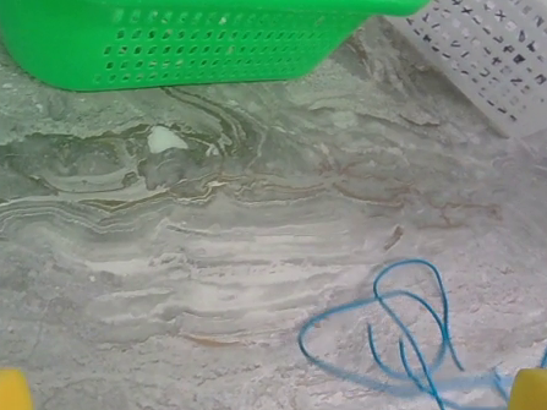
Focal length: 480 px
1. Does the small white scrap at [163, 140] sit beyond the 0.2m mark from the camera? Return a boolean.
True
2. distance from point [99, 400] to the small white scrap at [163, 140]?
Approx. 0.136m.
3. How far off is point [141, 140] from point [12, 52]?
Approx. 0.074m.
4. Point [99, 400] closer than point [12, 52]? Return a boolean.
True
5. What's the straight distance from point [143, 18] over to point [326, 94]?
Approx. 0.164m.
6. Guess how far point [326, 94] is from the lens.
Approx. 0.340m.
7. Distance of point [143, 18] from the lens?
Approx. 0.204m.
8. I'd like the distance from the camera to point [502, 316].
Approx. 0.299m.
